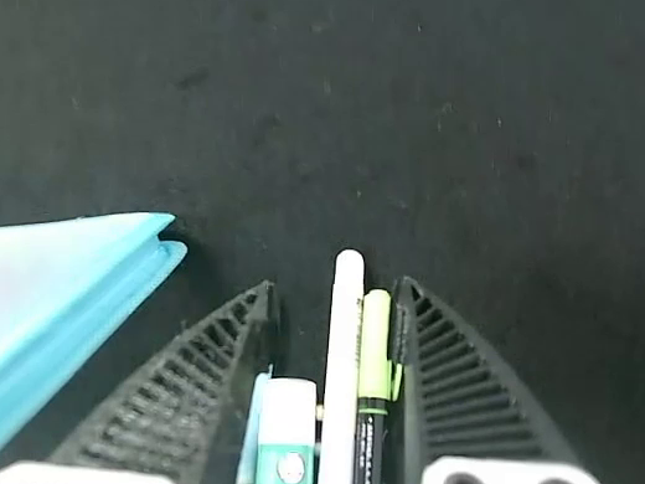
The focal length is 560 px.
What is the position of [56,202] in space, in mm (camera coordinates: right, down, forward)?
(-132, -19, 279)

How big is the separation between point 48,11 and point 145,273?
0.710 ft

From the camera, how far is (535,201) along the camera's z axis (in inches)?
9.04

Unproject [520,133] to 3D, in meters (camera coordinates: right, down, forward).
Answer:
(0.085, -0.047, 0.242)

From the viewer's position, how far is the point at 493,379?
0.103 meters

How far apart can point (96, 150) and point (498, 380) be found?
0.248 m

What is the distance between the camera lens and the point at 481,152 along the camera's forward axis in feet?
0.797

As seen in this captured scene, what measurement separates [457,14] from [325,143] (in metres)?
0.093

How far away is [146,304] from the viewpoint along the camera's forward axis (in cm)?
24.7

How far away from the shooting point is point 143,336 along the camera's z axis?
24.1 centimetres

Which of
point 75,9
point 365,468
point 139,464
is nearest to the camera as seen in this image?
point 139,464

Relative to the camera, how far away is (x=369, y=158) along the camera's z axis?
25.3cm

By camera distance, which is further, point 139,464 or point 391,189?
point 391,189

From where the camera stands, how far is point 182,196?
0.872 ft

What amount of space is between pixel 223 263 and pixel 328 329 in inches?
2.23

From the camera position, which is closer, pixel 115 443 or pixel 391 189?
pixel 115 443

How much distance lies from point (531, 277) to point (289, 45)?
0.167 meters

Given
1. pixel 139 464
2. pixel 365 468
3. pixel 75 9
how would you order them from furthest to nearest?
pixel 75 9
pixel 365 468
pixel 139 464

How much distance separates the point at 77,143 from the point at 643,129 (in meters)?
0.267

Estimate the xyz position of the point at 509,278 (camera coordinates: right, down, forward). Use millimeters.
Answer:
(73, 14, 220)

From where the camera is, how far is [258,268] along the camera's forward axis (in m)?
0.243

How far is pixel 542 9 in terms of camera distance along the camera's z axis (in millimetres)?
265

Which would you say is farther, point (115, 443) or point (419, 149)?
point (419, 149)
